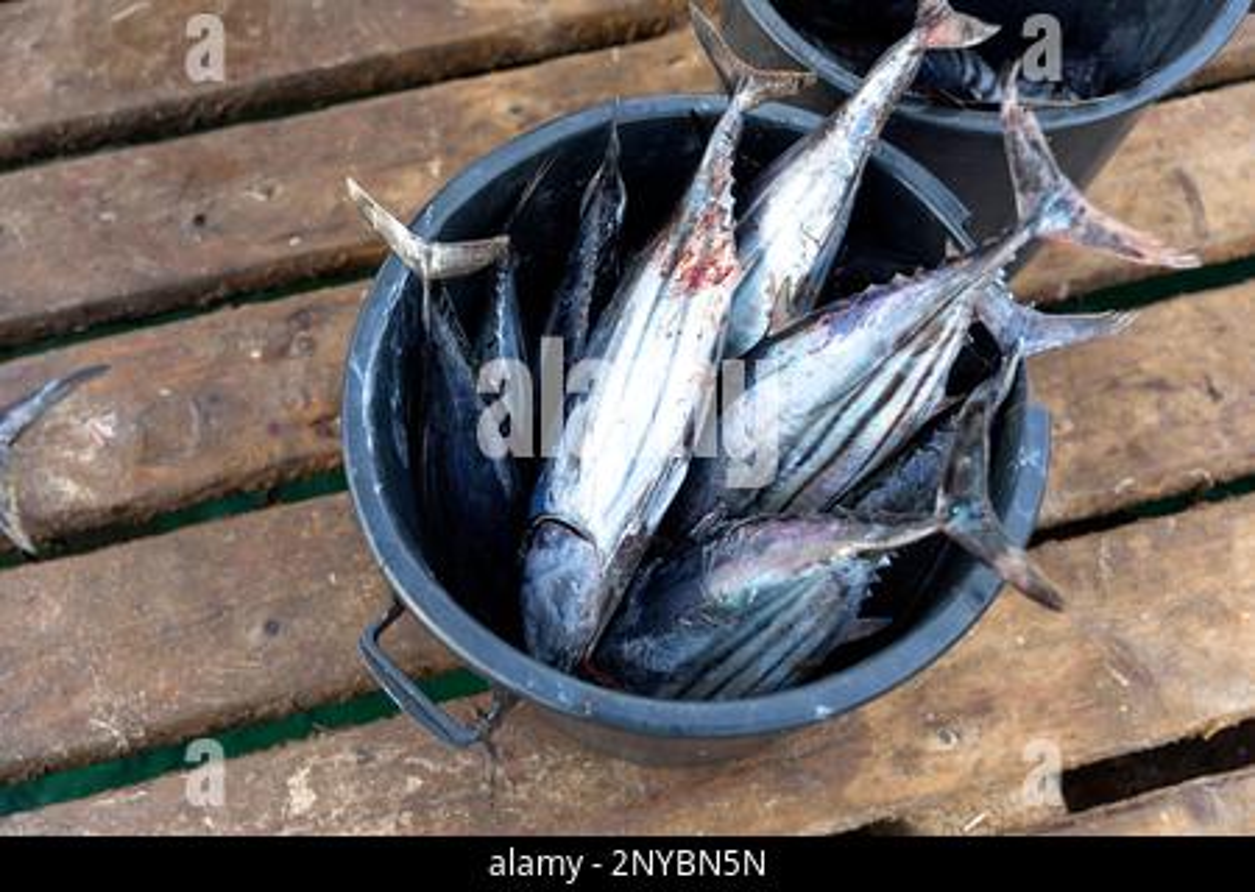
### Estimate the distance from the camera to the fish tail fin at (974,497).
1.20 m

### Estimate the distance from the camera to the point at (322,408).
1.65 m

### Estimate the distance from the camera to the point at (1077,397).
1.66 m

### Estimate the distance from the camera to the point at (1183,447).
1.65 m

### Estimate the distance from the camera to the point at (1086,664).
1.56 m

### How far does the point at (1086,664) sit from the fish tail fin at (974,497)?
0.42 m

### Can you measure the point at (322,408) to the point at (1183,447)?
0.74 m

